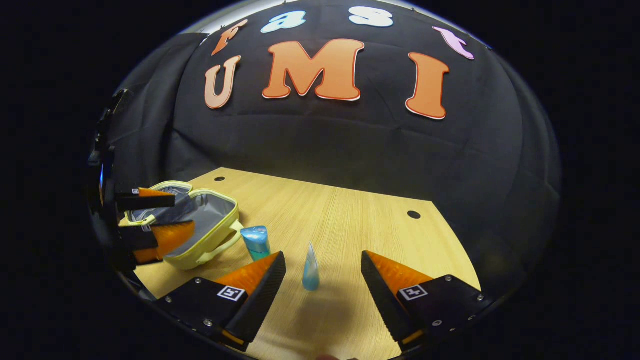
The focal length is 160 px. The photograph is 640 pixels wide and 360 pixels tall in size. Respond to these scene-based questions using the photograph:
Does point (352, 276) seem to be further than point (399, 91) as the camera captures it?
No

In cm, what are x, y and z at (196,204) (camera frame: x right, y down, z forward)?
(-39.2, 6.9, 38.3)

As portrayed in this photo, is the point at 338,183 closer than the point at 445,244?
No

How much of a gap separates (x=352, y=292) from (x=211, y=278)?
11.00 inches

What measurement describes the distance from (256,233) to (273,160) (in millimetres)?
488

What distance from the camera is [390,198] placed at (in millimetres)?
587

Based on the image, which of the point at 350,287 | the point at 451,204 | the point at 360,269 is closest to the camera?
the point at 350,287

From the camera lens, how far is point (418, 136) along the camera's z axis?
0.440 m

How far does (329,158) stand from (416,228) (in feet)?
1.336

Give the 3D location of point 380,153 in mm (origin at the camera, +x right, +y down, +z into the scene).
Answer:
(198, -122, 516)

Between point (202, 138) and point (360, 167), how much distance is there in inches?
32.36

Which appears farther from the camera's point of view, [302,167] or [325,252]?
[302,167]

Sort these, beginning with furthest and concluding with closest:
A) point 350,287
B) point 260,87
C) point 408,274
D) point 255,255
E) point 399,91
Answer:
point 260,87 → point 399,91 → point 350,287 → point 255,255 → point 408,274

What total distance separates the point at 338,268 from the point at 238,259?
0.215m

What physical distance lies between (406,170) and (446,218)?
0.366 meters

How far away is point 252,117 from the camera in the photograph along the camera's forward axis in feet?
1.785

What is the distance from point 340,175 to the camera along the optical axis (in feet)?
1.995

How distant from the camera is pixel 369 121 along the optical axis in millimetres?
460

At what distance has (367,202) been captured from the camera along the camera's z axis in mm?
555

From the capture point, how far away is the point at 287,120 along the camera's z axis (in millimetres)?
524

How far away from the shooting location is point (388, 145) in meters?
0.491

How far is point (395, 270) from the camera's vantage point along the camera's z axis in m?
0.101

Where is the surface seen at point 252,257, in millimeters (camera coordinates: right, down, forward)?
(-115, 137, 223)
